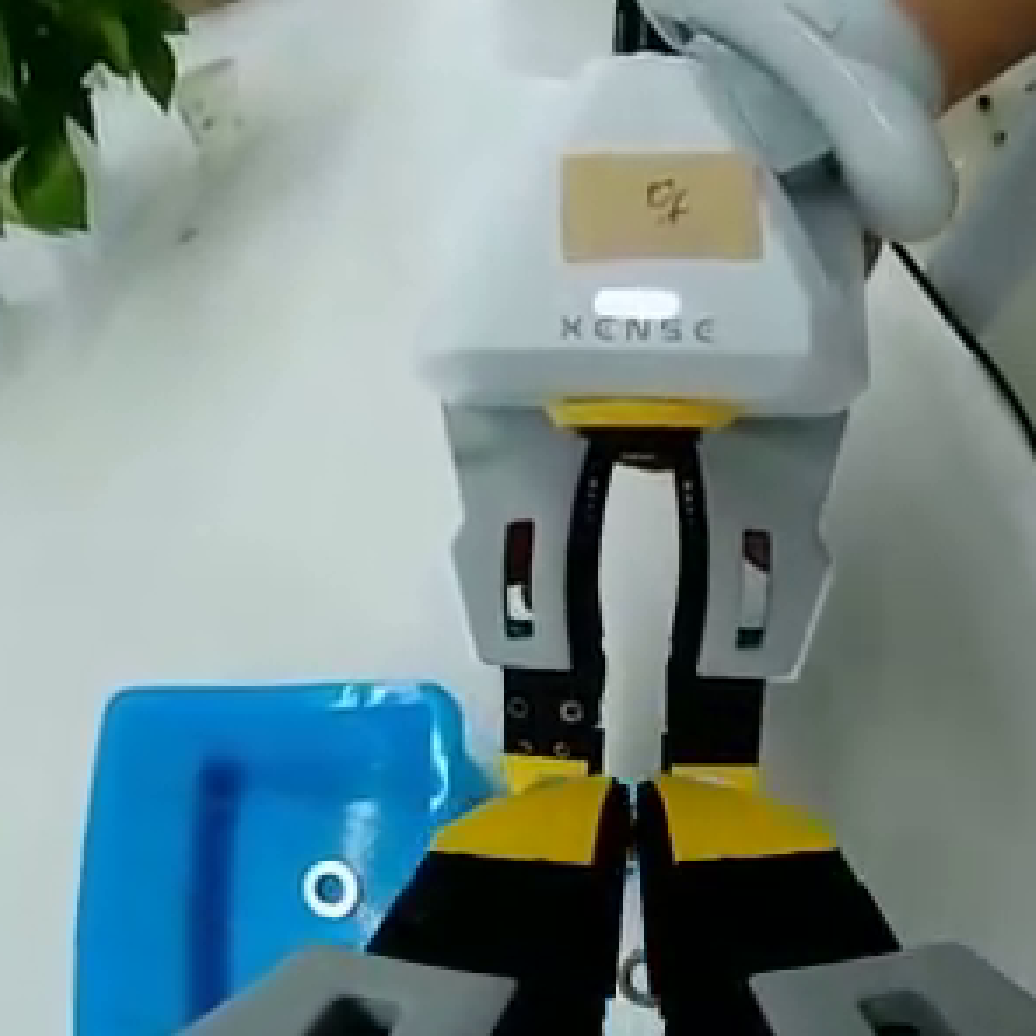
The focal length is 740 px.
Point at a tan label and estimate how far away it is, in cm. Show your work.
Pixel: (638, 204)
Edges: (565, 206), (757, 206)
Apparent size = 757 - 565 = 192 px
Real size ≈ 2.5 cm
Distance = focal length × real size / apparent size = 740 × 2.5 / 192 = 9.6 cm
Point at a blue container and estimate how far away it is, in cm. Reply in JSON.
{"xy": [243, 799], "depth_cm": 21.1}
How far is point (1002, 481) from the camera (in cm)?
28.5
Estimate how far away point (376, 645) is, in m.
0.255
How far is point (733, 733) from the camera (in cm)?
15.9
